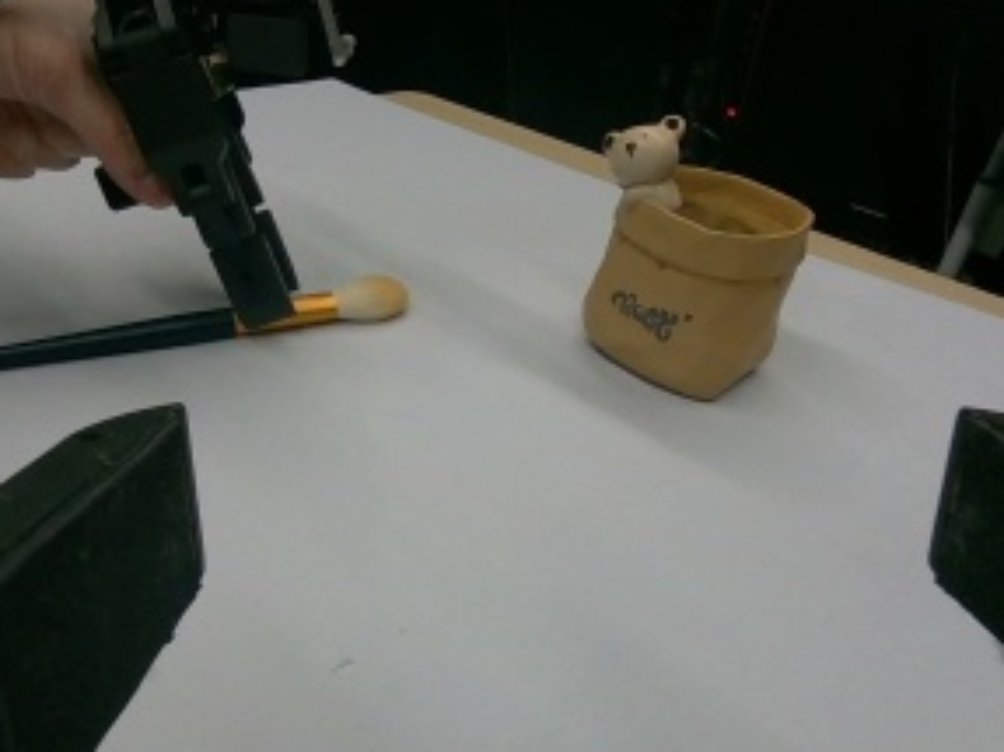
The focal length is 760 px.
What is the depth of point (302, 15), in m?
0.28
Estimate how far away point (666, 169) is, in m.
0.30
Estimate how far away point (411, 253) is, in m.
0.42
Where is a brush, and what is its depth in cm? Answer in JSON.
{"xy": [180, 327], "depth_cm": 32.4}
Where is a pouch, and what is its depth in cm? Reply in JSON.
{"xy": [697, 288], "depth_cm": 29.7}
